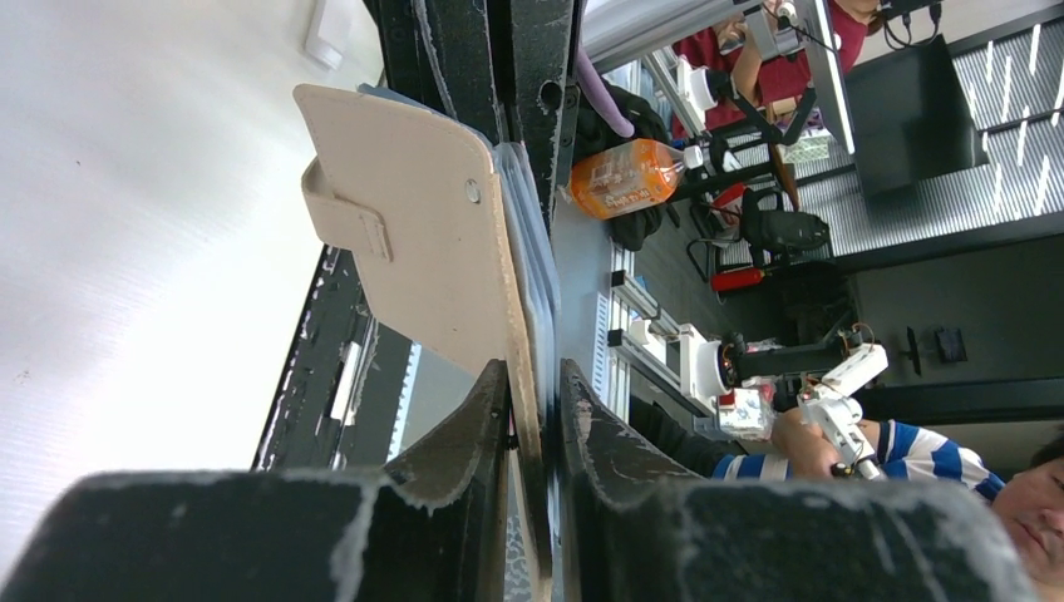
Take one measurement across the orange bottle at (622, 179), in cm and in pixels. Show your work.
True size ≈ 20.8 cm
Edges: (571, 197), (701, 153)
Size in pixels = √((701 - 571)² + (197 - 153)²) = 137 px
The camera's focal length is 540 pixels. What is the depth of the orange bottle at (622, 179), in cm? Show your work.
Depth = focal length · true size / size in pixels = 540 · 20.8 / 137 = 82.0 cm
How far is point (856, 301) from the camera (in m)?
4.131
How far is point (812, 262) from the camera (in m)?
4.155
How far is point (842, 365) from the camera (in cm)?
93.2
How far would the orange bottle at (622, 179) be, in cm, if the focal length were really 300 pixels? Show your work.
Depth = focal length · true size / size in pixels = 300 · 20.8 / 137 = 45.5 cm
